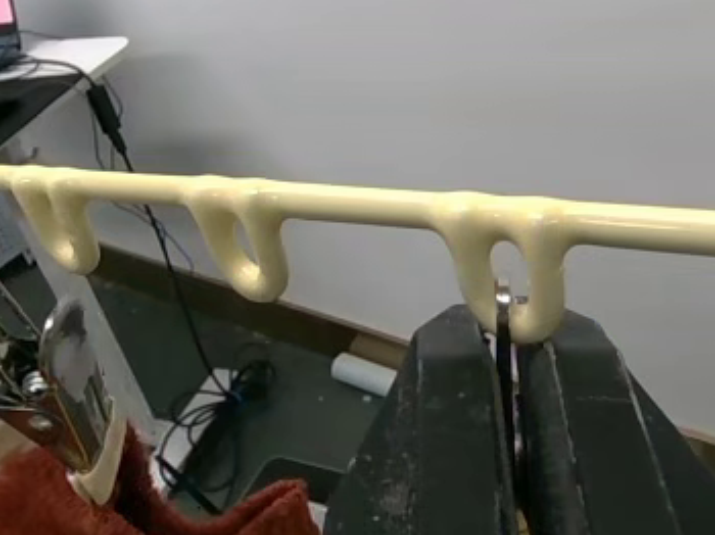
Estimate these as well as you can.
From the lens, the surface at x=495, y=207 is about 3.5 inches away.
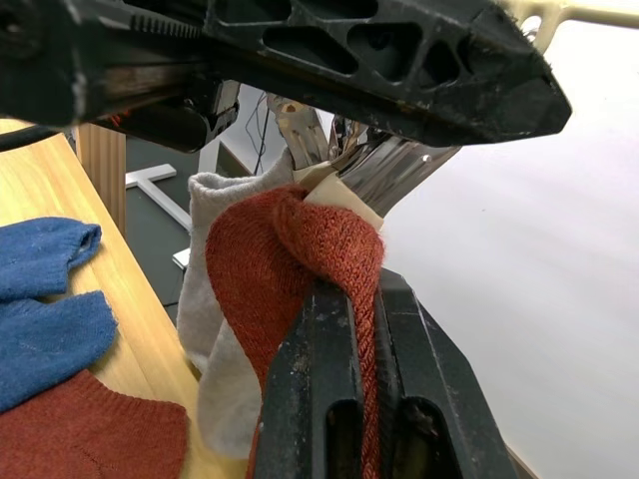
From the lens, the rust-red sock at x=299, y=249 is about 3.4 inches away.
